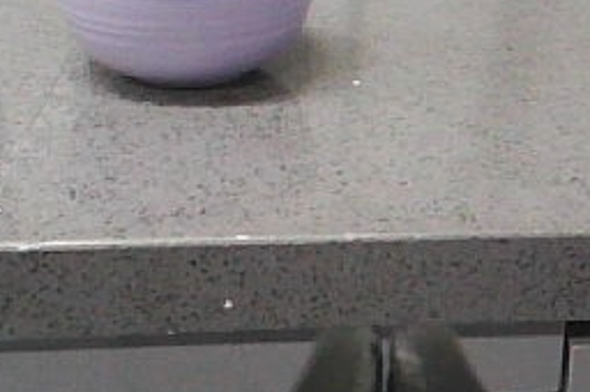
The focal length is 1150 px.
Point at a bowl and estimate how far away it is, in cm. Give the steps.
Position in the image: (187, 10)
Endpoints: (63, 8), (307, 8)
Size in the image = 307 - 63 = 244 px
Physical size ~ 11.4 cm
Distance = focal length * physical size / size in the image = 1150 * 11.4 / 244 = 53.7 cm
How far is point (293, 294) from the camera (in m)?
0.432
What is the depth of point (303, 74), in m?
0.589
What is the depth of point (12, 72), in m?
0.585
